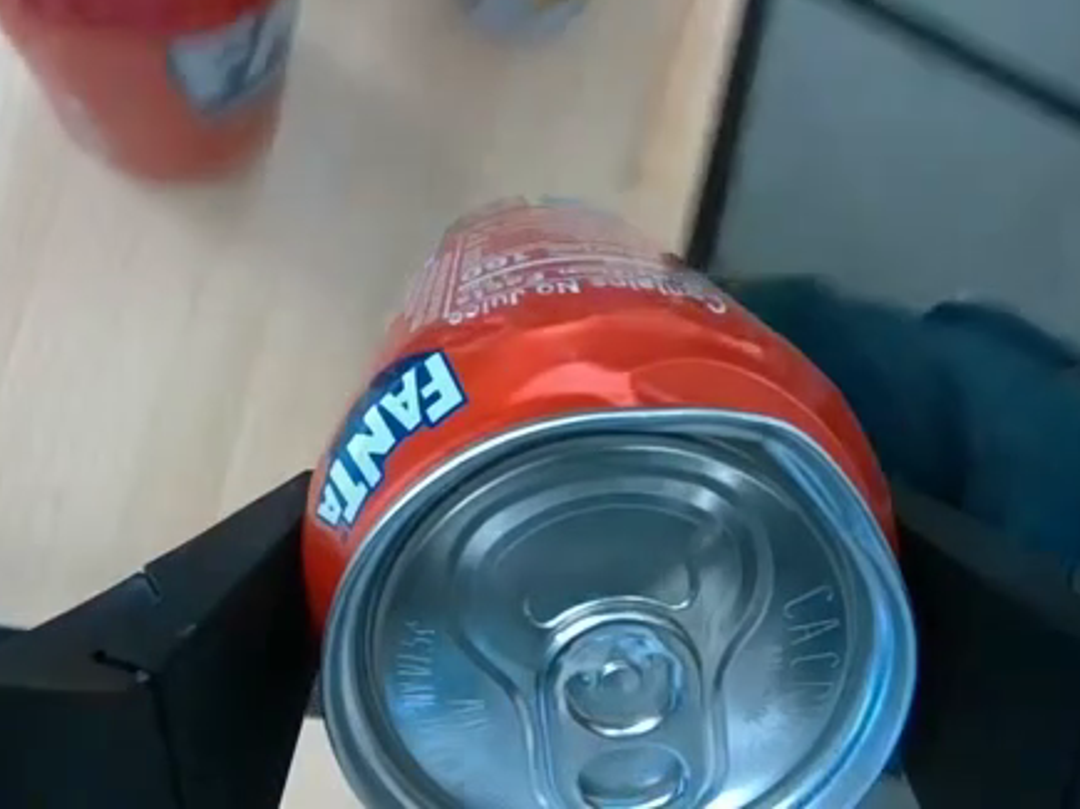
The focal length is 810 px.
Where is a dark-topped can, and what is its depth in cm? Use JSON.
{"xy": [607, 581], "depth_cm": 7.1}
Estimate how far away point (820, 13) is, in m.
1.561
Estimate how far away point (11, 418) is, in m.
0.221
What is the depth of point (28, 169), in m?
0.225
